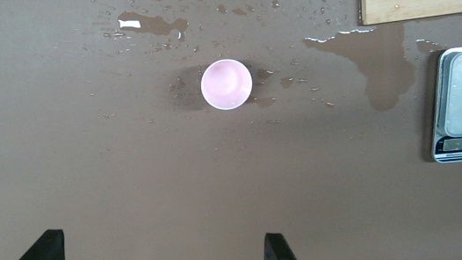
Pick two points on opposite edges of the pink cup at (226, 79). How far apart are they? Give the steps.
Real size ≈ 8.1 cm
Edge pixels: (226, 59), (226, 110)
Size in the image = 110 - 59 = 51 px
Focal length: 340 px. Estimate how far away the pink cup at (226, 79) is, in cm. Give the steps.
Distance from the camera = focal length · real size / size in the image = 340 · 8.1 / 51 = 54.0 cm
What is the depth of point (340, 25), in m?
0.57
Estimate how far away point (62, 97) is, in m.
0.60
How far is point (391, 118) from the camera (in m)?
0.61
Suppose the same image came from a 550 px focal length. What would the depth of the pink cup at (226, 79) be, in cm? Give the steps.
Distance from the camera = focal length · real size / size in the image = 550 · 8.1 / 51 = 87.4 cm
